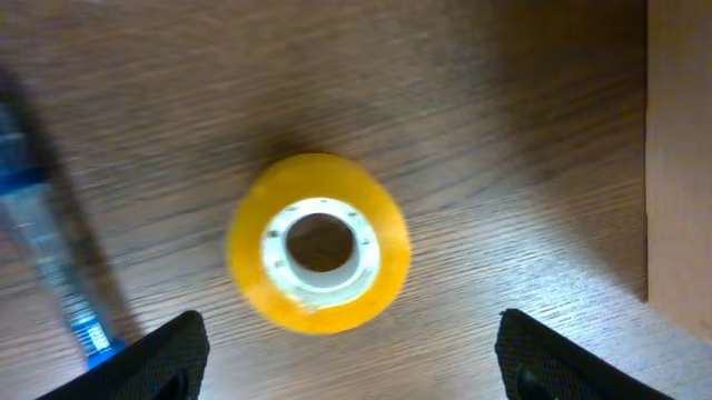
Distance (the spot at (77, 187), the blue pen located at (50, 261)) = 2 cm
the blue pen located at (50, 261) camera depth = 11 cm
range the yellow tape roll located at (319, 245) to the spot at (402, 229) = 3 cm
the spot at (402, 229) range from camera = 11 cm
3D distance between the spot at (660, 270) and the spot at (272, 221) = 16 cm
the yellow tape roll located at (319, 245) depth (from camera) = 13 cm
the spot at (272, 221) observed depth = 10 cm
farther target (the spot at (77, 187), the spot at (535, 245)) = The spot at (535, 245)
